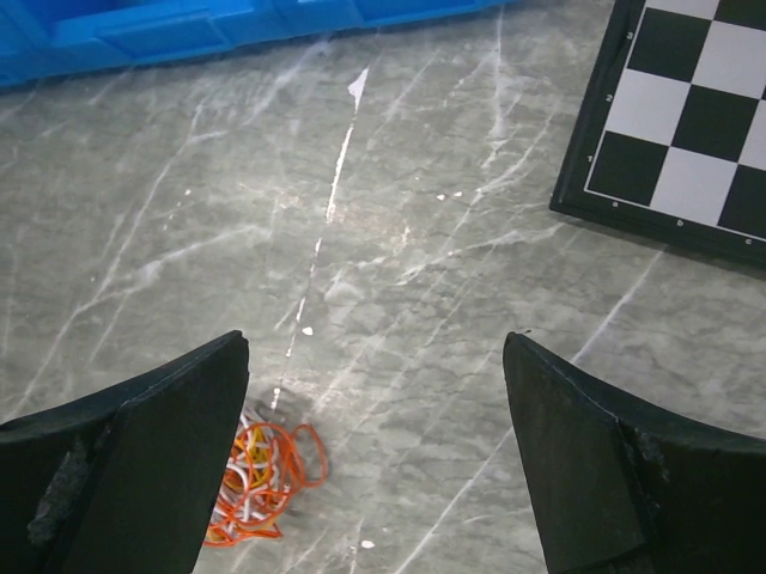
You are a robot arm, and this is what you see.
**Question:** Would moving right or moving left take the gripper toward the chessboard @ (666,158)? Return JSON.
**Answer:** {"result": "right"}

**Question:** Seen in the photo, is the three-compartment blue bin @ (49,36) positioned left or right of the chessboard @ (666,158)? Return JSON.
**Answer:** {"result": "left"}

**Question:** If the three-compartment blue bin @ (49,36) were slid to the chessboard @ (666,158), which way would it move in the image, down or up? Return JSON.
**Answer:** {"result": "down"}

